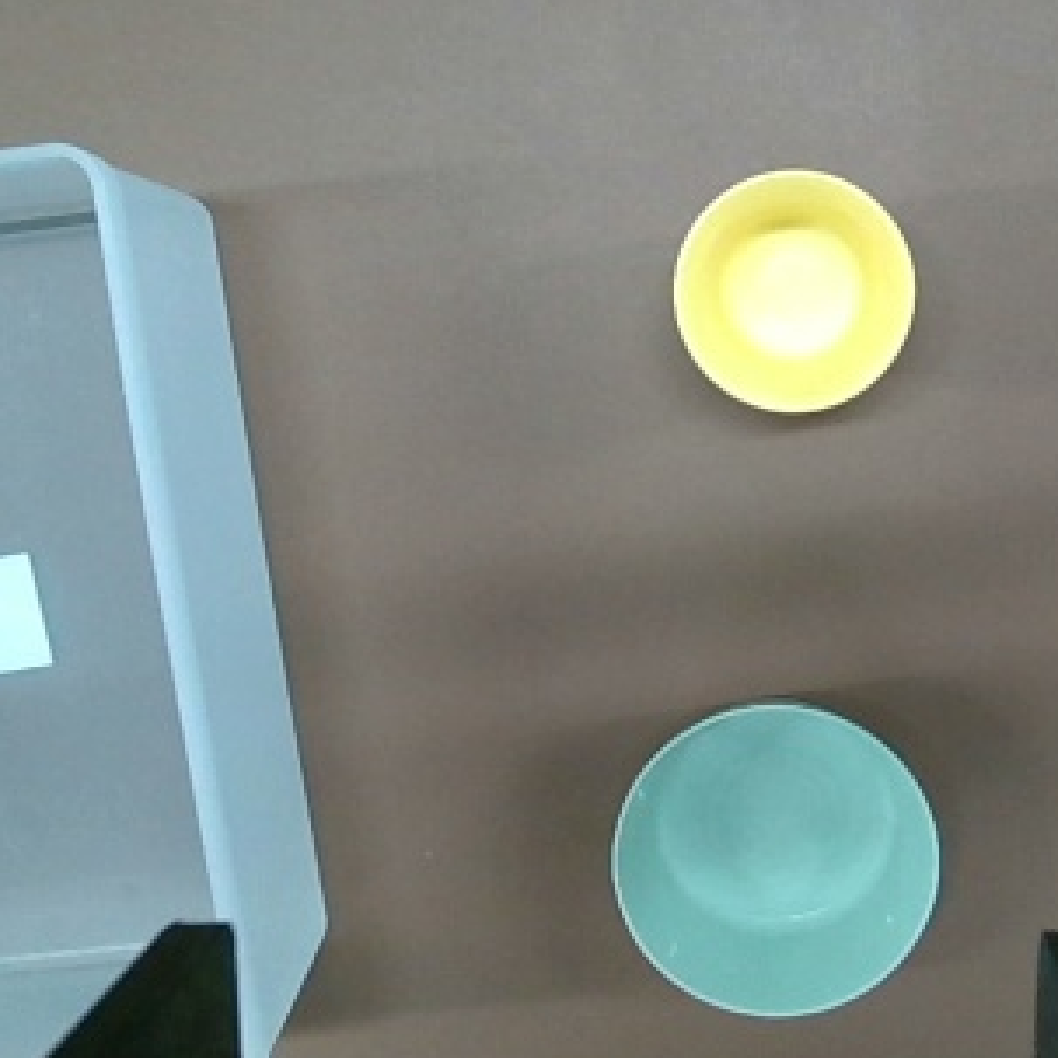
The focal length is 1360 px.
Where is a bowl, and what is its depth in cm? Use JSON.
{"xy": [773, 857], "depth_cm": 54.6}
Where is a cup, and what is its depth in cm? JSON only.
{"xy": [794, 291], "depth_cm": 50.4}
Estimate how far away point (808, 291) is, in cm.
50.4
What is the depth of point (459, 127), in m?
0.502
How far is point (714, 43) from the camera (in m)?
0.495
